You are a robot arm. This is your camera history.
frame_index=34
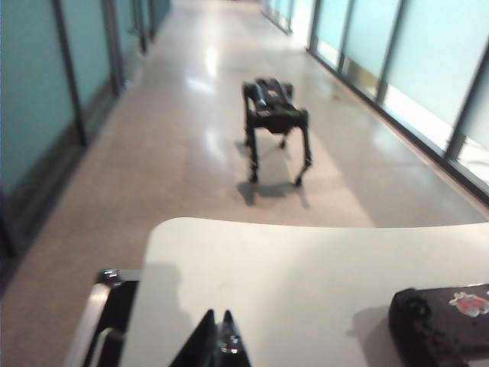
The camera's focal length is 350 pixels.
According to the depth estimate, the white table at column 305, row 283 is 0.47 m from the camera.
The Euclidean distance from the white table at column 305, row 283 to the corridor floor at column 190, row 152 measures 1.92 m.
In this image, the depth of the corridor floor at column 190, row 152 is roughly 2.30 m.
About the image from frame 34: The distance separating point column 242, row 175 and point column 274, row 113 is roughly 0.48 m.
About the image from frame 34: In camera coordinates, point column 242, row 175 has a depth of 2.08 m.
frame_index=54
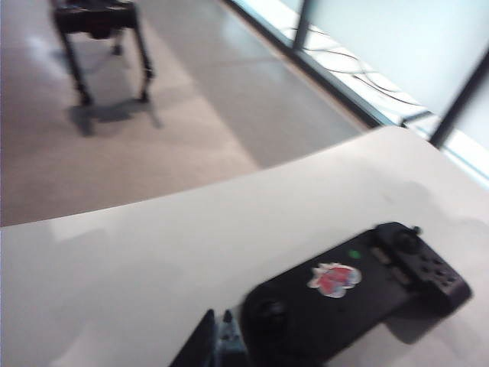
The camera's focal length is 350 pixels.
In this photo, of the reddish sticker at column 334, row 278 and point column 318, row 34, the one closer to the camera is the reddish sticker at column 334, row 278.
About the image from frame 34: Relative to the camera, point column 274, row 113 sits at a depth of 1.75 m.
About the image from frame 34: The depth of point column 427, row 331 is 0.37 m.
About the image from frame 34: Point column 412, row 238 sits 0.56 m from the camera.
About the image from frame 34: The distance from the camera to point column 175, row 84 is 3.50 m.
